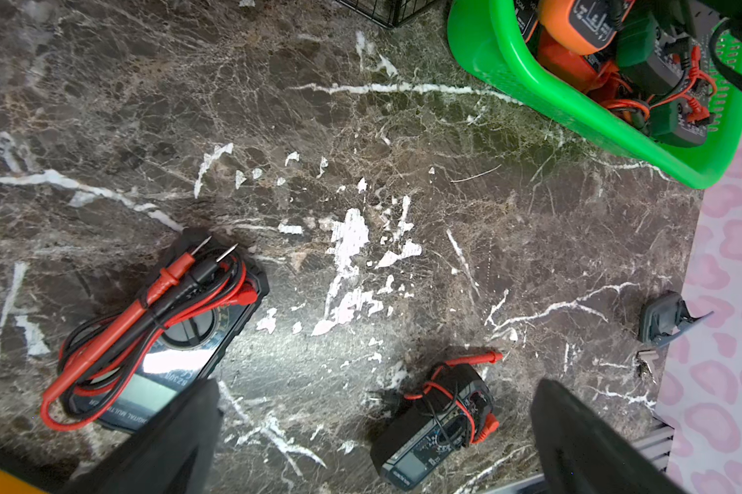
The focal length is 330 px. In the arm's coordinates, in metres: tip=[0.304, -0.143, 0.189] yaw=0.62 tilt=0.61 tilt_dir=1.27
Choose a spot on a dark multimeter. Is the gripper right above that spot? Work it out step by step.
Dark multimeter: at (184, 355)
Where the gripper would land: (261, 256)
Offset right in the image ≈ -0.053 m
Offset up in the image ≈ -0.047 m
Image right, in the arm's axes = (cos(yaw), sin(yaw)) = (cos(0.62), sin(0.62)) = (0.814, 0.581)
Image up, in the arm's axes = (-sin(yaw), cos(yaw)) = (-0.581, 0.814)
Move = offset right × image right + offset up × image up = -0.053 × (0.814, 0.581) + (-0.047) × (-0.581, 0.814) = (-0.016, -0.069) m
Goal = tip + move = (0.304, -0.143) + (-0.016, -0.069) = (0.288, -0.212) m
Distance to move = √((-0.016)² + (-0.069)²) = 0.071 m
Lined up (within 0.02 m)? 0.071 ≥ 0.02, so no
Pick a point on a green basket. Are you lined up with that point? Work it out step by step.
Green basket: at (496, 32)
Where the gripper would land: (261, 256)
Offset right in the image ≈ 0.127 m
Offset up in the image ≈ 0.140 m
Image right, in the arm's axes = (cos(yaw), sin(yaw)) = (cos(0.62), sin(0.62)) = (0.814, 0.581)
Image up, in the arm's axes = (-sin(yaw), cos(yaw)) = (-0.581, 0.814)
Move = offset right × image right + offset up × image up = 0.127 × (0.814, 0.581) + 0.140 × (-0.581, 0.814) = (0.022, 0.188) m
Goal = tip + move = (0.304, -0.143) + (0.022, 0.188) = (0.326, 0.045) m
Distance to move = √(0.022² + 0.188²) = 0.189 m
Lined up (within 0.02 m)? 0.189 ≥ 0.02, so no
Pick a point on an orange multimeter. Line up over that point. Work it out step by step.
Orange multimeter: at (574, 5)
Where the gripper would land: (261, 256)
Offset right in the image ≈ 0.185 m
Offset up in the image ≈ 0.161 m
Image right, in the arm's axes = (cos(yaw), sin(yaw)) = (cos(0.62), sin(0.62)) = (0.814, 0.581)
Image up, in the arm's axes = (-sin(yaw), cos(yaw)) = (-0.581, 0.814)
Move = offset right × image right + offset up × image up = 0.185 × (0.814, 0.581) + 0.161 × (-0.581, 0.814) = (0.057, 0.239) m
Goal = tip + move = (0.304, -0.143) + (0.057, 0.239) = (0.361, 0.096) m
Distance to move = √(0.057² + 0.239²) = 0.246 m
Already lined up (within 0.02 m)? 0.246 ≥ 0.02, so no
